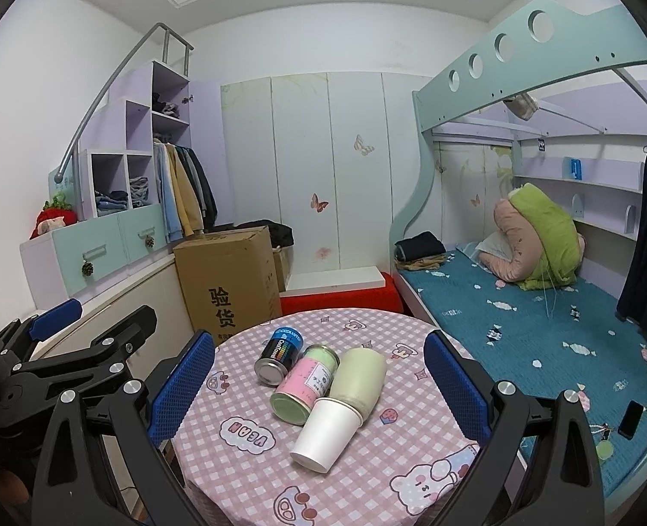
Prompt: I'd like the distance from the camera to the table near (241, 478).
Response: 25.1 cm, roughly.

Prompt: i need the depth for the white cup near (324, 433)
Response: Around 27.5 cm.

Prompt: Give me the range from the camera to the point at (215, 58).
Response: 146.1 cm, roughly.

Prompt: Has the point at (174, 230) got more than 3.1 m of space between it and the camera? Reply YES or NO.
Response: NO.

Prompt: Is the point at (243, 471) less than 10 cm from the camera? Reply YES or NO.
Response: NO.

